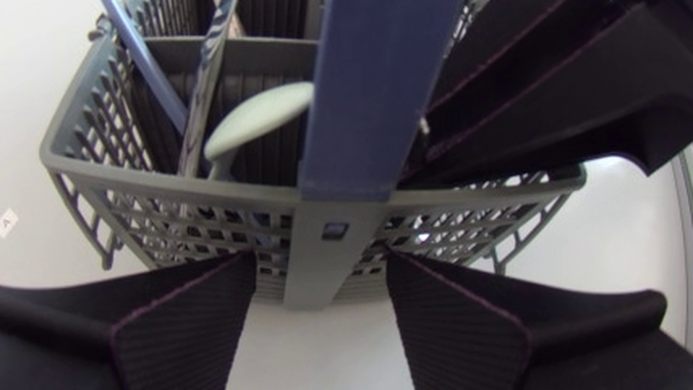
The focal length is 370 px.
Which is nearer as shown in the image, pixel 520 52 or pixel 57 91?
pixel 520 52

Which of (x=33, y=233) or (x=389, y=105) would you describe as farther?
(x=33, y=233)

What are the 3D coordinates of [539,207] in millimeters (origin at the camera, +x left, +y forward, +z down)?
(-61, 104, 5)

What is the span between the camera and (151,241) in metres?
0.109

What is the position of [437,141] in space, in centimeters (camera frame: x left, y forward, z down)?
(-2.3, 9.1, -1.3)

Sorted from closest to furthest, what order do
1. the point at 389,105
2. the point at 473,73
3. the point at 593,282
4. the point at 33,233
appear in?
the point at 389,105, the point at 473,73, the point at 33,233, the point at 593,282

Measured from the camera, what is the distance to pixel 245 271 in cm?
9.9

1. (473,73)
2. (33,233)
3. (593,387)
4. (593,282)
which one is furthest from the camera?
(593,282)

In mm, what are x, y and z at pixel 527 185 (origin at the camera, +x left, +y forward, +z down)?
(-49, 92, -2)

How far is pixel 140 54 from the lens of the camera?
9.7 cm

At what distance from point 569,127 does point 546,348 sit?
0.159 ft

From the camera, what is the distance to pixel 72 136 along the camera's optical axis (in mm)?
77

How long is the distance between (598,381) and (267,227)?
0.084 meters

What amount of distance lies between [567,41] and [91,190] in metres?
0.125

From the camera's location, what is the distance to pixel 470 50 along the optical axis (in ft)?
0.267

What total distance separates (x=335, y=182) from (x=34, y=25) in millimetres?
400

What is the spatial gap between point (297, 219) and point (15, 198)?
0.707 feet

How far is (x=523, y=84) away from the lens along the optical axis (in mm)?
83

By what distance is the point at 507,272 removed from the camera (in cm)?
20.6

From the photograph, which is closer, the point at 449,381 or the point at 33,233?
the point at 449,381

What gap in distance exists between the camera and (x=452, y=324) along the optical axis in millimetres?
66

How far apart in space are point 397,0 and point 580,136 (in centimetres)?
5.4

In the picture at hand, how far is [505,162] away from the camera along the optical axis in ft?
0.257
